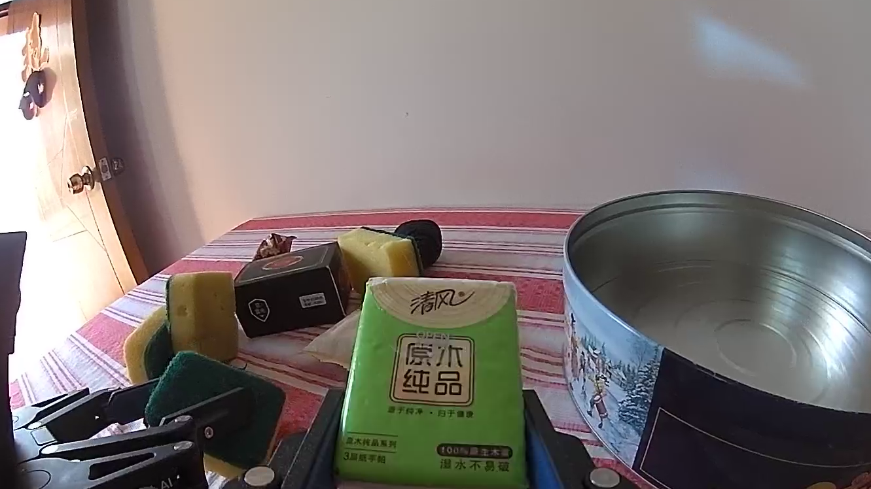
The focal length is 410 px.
1. If a crop mistakenly cut the part of the open cookie tin at pixel <752, 368> out of the photo, which half was kept, left or right?
(A) right (B) left
B
2. Which side border of the image, right or left, has more space between it and the open cookie tin at pixel <752, 368>?
(A) left (B) right
A
